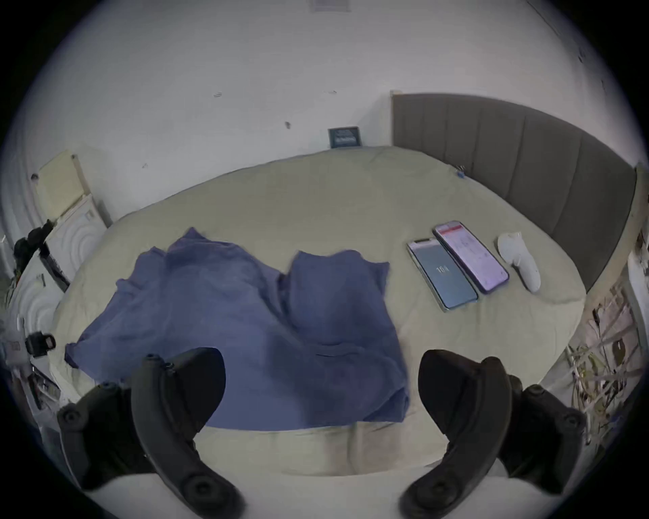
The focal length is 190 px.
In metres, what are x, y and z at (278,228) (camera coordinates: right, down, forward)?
(-0.116, -0.078, 0.471)

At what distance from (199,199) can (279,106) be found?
0.632 m

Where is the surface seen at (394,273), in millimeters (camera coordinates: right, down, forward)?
(125, 23, 327)

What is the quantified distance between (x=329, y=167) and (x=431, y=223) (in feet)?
1.936

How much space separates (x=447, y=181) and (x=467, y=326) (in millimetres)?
515

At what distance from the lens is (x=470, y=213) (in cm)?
40.3

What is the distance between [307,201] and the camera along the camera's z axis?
1.864 ft

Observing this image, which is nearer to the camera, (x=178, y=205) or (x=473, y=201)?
(x=473, y=201)

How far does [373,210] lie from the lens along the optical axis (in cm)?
47.7

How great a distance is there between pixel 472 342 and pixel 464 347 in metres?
0.018

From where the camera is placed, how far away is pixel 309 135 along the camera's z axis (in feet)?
3.012

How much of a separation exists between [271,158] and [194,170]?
0.485 metres

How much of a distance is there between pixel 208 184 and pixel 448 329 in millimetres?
1276

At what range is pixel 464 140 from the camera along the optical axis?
441 millimetres

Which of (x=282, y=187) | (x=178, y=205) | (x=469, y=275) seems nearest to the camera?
(x=469, y=275)

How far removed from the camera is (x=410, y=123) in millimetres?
724

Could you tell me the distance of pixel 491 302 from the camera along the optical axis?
0.243 metres

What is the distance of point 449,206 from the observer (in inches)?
17.34

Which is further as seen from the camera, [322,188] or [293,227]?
[322,188]

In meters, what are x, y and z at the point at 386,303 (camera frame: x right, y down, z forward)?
(0.097, 0.068, 0.286)

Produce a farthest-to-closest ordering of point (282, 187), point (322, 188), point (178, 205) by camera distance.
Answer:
1. point (178, 205)
2. point (282, 187)
3. point (322, 188)

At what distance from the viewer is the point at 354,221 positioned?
17.85 inches

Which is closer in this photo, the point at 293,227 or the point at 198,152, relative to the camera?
the point at 293,227
